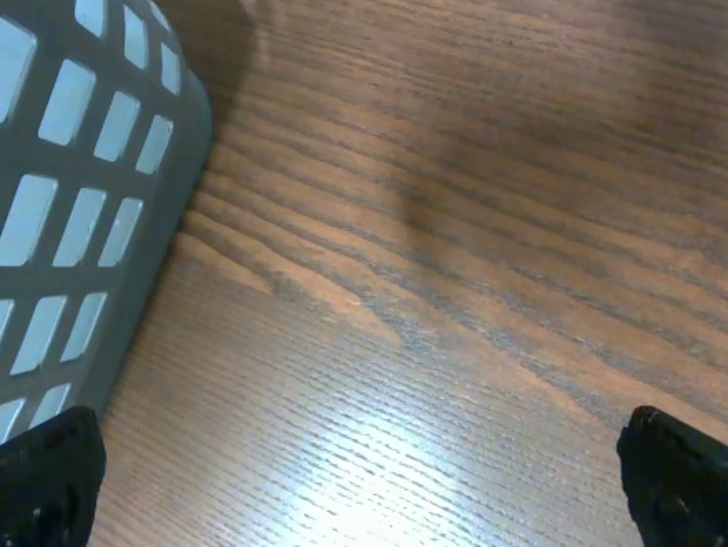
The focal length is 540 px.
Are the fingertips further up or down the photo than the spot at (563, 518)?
In the photo, the fingertips appear further up.

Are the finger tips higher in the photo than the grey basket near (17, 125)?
No.

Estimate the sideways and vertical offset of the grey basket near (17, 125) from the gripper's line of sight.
You point straight at the grey basket near (17, 125) after moving 7.8 cm left and 4.3 cm up.

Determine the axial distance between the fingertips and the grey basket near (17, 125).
The axial distance from the jaws to the grey basket near (17, 125) is 5.3 cm.

